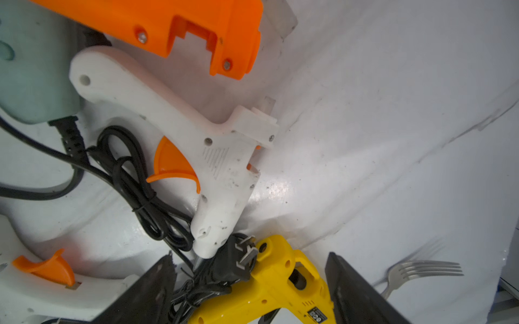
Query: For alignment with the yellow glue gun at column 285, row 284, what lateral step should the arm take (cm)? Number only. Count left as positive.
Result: -2.4
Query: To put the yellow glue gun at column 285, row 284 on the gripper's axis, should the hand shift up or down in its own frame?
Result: down
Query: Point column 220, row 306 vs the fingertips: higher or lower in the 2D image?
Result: lower
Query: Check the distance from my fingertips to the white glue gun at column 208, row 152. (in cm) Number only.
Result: 6.3
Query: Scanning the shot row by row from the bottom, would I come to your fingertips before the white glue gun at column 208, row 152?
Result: yes
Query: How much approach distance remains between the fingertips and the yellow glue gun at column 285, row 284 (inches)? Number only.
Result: 0.9
